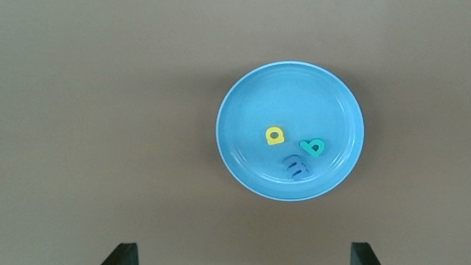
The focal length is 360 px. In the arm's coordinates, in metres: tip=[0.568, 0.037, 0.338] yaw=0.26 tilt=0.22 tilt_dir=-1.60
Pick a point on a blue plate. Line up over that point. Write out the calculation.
Blue plate: pixel (284, 87)
Where the gripper would land: (276, 87)
Gap right in the image ≈ 0.011 m
Gap up in the image ≈ -0.001 m
Image right, in the arm's axes = (cos(yaw), sin(yaw)) = (cos(0.26), sin(0.26)) = (0.966, 0.257)
Image up, in the arm's axes = (-sin(yaw), cos(yaw)) = (-0.257, 0.966)
Move = gap right × image right + gap up × image up = 0.011 × (0.966, 0.257) + (-0.001) × (-0.257, 0.966) = (0.011, 0.002) m
Target = tip + move = (0.568, 0.037) + (0.011, 0.002) = (0.579, 0.039) m
Distance to move = √(0.011² + 0.002²) = 0.011 m
Already lined up (within 0.02 m)? 0.011 < 0.02, so yes
